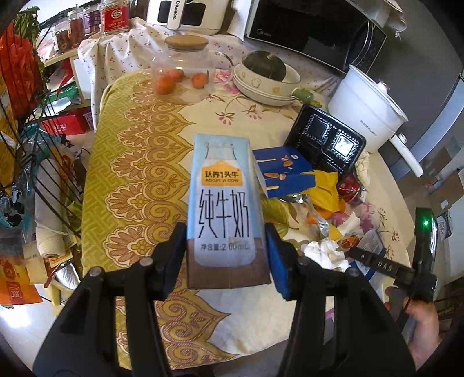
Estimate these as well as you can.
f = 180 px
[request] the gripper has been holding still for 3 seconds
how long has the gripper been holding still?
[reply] 3 seconds
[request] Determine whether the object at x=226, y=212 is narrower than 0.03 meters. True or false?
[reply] false
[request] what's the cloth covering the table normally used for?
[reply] it's used to protect and decorate a table.
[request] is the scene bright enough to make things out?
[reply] yes, it's well lit
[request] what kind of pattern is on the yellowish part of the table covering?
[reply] repeating ornate brown motifs
